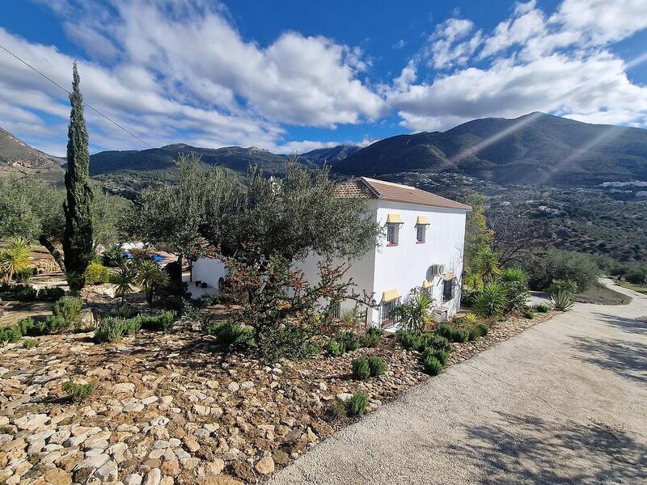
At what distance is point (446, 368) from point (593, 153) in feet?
289

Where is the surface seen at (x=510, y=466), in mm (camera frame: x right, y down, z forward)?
(2929, 3499, 4758)

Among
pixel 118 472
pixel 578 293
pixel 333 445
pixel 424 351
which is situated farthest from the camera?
pixel 578 293

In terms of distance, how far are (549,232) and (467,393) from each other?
135ft

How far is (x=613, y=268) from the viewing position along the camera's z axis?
1532 inches

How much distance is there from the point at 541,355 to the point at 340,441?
30.0 ft

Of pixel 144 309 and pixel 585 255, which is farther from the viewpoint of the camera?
pixel 585 255

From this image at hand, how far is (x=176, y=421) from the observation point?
15.2ft

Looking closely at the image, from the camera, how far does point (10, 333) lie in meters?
7.00

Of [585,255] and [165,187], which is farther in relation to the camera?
[585,255]

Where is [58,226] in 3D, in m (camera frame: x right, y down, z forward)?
(-14.17, -0.84, 16.27)

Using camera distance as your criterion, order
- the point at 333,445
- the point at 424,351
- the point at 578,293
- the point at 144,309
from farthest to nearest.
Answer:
the point at 578,293, the point at 144,309, the point at 424,351, the point at 333,445

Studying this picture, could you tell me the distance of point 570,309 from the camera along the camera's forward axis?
2042 cm

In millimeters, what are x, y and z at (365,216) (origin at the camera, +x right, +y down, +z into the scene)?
(1708, -1057, 12234)

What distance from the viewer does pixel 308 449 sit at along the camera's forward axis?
15.1 ft

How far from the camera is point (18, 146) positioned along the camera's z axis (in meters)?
62.4

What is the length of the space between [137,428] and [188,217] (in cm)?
607

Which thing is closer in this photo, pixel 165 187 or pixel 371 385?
pixel 371 385

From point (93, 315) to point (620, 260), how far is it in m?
54.7

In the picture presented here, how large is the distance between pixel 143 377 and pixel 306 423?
3181mm

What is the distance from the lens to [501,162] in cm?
7444

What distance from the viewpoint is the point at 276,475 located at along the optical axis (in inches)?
159

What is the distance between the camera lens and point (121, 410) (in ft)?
15.5
